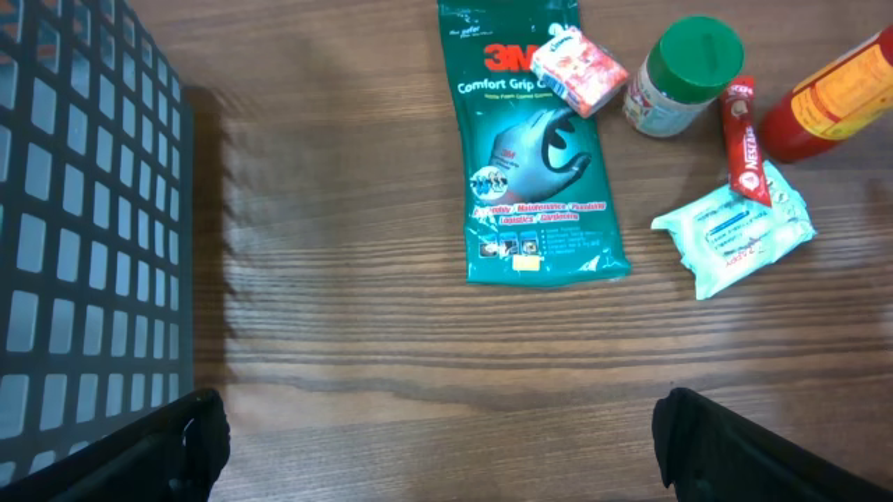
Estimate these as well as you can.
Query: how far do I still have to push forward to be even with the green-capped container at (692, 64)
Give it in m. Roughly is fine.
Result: 0.30 m
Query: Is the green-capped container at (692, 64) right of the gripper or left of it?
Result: right
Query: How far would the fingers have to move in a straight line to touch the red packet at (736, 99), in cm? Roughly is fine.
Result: 44 cm
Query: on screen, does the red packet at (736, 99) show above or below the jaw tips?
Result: above
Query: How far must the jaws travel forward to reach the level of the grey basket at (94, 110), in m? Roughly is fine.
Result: 0.21 m
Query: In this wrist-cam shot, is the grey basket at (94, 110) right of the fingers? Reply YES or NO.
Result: NO
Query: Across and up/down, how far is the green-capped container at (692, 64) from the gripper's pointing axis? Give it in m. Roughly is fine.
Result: right 0.19 m / up 0.05 m
